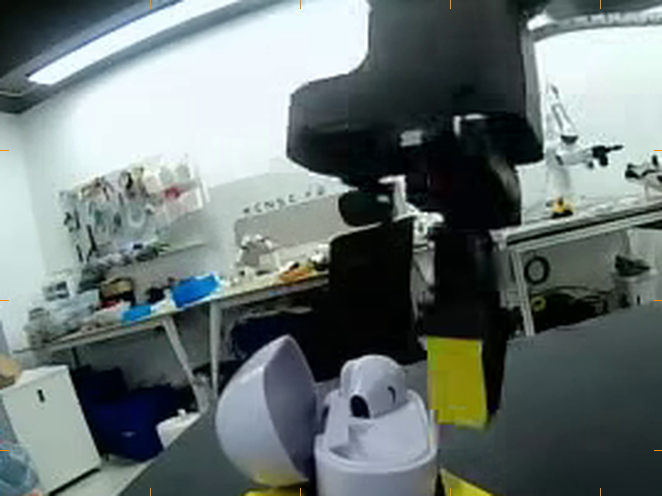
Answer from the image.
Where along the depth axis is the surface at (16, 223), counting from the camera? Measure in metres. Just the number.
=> 3.36
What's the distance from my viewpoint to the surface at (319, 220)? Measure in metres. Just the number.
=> 3.15
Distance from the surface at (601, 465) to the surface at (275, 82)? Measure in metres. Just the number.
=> 3.18
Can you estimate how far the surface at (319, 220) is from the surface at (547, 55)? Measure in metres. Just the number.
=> 1.73
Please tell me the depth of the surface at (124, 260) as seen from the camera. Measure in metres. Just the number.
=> 3.40
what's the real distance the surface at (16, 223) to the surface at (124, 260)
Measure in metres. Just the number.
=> 0.97
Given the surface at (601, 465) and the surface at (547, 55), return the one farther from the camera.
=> surface at (547, 55)
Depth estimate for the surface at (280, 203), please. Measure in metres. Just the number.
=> 3.22
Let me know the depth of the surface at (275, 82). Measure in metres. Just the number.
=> 3.20
